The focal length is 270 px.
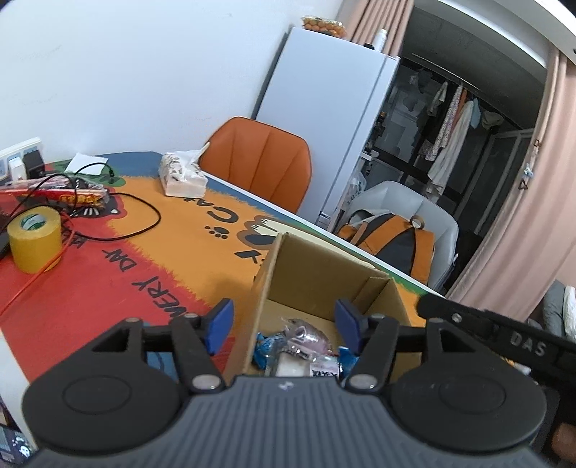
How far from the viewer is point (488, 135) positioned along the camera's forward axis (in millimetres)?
2457

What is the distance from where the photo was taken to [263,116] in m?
1.189

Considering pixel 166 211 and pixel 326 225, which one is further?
pixel 326 225

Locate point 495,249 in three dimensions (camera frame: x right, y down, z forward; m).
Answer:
(1.341, 0.057, 1.338)

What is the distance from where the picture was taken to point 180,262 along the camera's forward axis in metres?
0.358

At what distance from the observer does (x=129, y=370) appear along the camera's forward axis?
0.057 meters

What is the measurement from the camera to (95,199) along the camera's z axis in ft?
1.233

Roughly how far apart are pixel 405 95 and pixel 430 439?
3709 mm

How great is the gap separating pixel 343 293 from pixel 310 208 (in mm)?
963

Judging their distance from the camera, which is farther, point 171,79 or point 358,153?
point 358,153

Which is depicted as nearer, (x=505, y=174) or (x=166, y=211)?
(x=166, y=211)

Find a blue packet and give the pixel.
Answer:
[266, 347]

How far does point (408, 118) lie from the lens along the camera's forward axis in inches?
115.18

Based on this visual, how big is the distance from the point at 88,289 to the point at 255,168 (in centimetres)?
97.7

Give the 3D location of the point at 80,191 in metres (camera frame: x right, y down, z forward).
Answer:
(-0.344, -0.082, 0.350)

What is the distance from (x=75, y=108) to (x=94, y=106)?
0.060 metres

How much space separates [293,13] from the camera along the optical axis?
38.09 inches

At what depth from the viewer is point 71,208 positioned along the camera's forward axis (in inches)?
13.29
